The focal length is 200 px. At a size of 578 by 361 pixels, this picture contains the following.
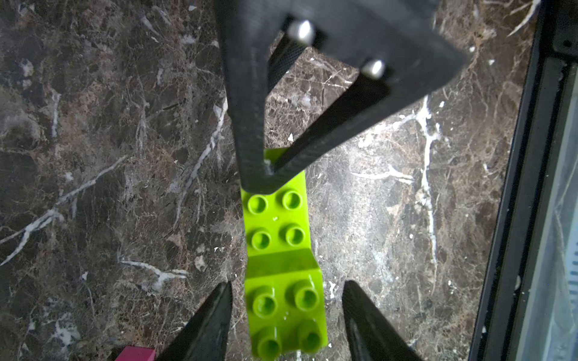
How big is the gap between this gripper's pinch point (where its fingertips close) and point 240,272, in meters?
0.148

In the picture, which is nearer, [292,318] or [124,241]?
[292,318]

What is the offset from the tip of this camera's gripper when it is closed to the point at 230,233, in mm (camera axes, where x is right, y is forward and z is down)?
(-59, 128, 10)

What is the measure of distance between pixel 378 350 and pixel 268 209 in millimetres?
62

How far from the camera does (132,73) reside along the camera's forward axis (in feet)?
0.697

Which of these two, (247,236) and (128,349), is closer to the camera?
(247,236)

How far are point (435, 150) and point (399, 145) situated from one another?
4.4 centimetres

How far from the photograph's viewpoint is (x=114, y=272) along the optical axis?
0.219 metres

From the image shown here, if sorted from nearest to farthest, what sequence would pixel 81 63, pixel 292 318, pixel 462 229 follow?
pixel 292 318 < pixel 81 63 < pixel 462 229

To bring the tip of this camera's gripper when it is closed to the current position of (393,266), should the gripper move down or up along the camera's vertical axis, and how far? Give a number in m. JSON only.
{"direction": "down", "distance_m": 0.049}

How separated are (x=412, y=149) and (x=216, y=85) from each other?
0.228 metres

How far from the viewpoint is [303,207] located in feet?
0.327

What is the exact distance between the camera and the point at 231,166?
221 mm

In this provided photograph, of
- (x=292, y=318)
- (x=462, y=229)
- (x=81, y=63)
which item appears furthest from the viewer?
(x=462, y=229)

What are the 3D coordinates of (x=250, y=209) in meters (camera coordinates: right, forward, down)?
(-0.016, 0.096, 0.015)

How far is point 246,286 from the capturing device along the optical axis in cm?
8.3

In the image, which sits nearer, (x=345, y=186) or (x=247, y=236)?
(x=247, y=236)

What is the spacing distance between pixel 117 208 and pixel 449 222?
37.3cm

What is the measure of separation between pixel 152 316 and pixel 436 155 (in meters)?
0.362

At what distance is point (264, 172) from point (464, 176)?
26.7cm

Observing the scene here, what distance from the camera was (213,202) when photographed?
22.2cm

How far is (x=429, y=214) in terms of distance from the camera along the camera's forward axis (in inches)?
9.25

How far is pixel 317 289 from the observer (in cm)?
8.5

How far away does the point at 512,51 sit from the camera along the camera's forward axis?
0.233m

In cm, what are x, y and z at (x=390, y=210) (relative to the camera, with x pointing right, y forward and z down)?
(12.2, 23.2, 3.8)

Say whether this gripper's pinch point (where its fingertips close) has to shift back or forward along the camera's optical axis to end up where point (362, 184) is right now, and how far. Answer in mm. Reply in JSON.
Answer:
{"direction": "forward", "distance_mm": 134}

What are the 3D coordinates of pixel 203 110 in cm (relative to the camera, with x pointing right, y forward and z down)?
(-8.6, 21.8, -6.5)
